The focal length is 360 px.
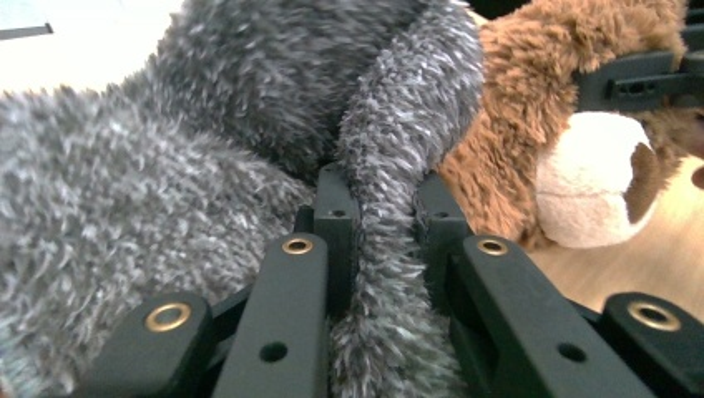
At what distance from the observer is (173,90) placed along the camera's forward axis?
0.410ft

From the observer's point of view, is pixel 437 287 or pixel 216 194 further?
pixel 216 194

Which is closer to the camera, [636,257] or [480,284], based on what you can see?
[480,284]

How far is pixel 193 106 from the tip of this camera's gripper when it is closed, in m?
0.07

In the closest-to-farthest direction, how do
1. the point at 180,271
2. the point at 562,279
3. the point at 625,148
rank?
the point at 180,271 < the point at 625,148 < the point at 562,279

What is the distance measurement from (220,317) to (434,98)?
0.267 ft

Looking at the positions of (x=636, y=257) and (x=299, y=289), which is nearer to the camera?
(x=299, y=289)

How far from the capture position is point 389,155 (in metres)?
0.10

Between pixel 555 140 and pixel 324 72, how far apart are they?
0.12 m

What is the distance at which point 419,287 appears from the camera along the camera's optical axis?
8.5cm

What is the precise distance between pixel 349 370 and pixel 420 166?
0.06 m

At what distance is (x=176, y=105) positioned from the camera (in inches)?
5.06

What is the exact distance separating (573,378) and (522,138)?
0.15 meters

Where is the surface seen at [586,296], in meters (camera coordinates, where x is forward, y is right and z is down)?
(0.224, 0.147, 0.061)

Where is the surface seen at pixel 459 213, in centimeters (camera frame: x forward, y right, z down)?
(8.7, 2.6, 0.3)

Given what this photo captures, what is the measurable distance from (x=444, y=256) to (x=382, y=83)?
5.5 centimetres

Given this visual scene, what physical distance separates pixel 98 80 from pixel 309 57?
255 mm

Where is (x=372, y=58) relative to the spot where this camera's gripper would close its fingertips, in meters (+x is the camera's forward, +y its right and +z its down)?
(0.011, 0.002, -0.042)

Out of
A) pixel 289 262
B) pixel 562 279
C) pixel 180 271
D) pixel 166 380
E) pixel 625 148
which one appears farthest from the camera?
pixel 562 279

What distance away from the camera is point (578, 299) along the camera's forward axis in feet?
0.73

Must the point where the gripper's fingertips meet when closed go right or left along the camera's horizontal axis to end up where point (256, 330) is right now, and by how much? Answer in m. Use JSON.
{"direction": "left", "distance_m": 0.020}

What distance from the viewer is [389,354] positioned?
76mm

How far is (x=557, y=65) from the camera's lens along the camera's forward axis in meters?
0.17

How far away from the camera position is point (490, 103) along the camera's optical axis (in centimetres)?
17.2

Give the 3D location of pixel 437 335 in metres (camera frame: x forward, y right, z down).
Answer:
(0.077, 0.018, 0.029)

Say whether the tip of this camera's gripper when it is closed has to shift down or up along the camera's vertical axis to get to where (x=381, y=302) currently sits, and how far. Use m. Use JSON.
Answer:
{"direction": "down", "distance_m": 0.028}

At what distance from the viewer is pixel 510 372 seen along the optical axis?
2.12 inches
